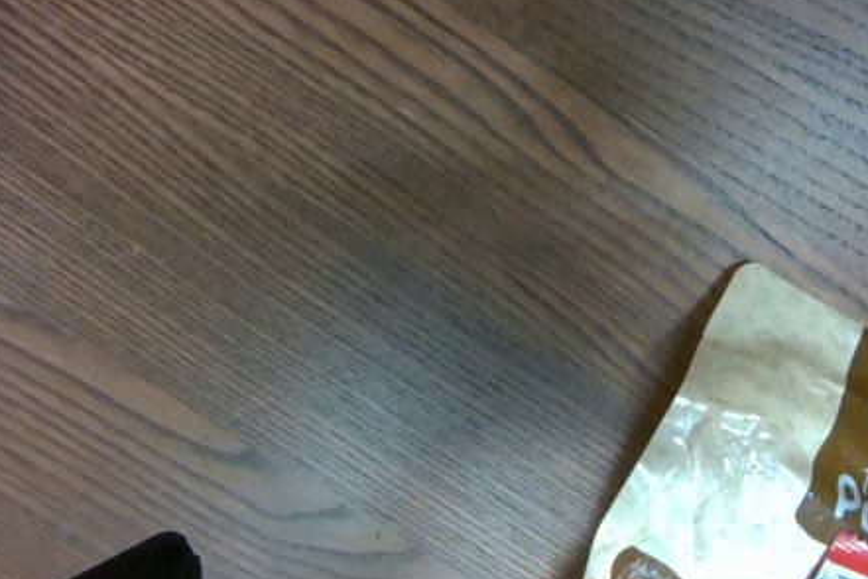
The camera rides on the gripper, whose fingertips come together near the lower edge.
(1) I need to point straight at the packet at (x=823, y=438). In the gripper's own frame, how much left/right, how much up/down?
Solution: The alignment correction needed for the packet at (x=823, y=438) in the end effector's frame is 3.5 inches to the right and 1.4 inches down.
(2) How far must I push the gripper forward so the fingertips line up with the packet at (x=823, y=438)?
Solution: To be level with the packet at (x=823, y=438), the gripper must still advance 3.4 inches.
